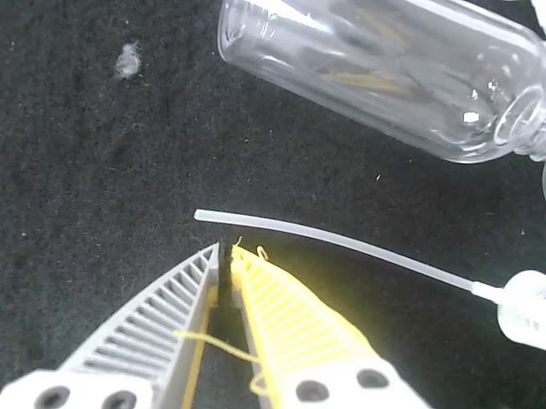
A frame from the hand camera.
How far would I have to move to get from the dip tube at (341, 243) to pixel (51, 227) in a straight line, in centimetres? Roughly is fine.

Around 11cm

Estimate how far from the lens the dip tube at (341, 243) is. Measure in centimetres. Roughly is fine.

Around 14cm

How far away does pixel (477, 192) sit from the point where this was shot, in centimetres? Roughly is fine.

Around 14cm

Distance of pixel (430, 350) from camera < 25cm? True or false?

True

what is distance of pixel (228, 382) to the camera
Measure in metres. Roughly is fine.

Around 0.14m

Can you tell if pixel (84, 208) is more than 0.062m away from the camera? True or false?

True

